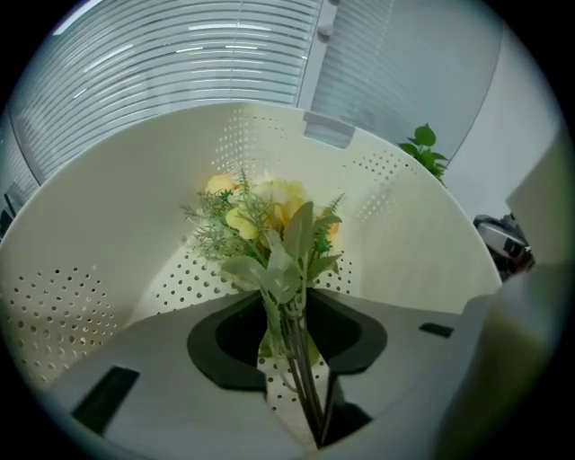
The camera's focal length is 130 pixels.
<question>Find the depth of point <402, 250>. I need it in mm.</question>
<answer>107 mm</answer>
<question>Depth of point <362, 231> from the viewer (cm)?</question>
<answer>19.6 cm</answer>
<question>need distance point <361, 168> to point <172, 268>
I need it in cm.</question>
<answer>27.1 cm</answer>
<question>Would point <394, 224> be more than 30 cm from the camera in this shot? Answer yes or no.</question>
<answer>No</answer>
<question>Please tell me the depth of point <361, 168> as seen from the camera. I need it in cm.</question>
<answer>16.9 cm</answer>
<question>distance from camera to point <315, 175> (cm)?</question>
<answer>19.8 cm</answer>
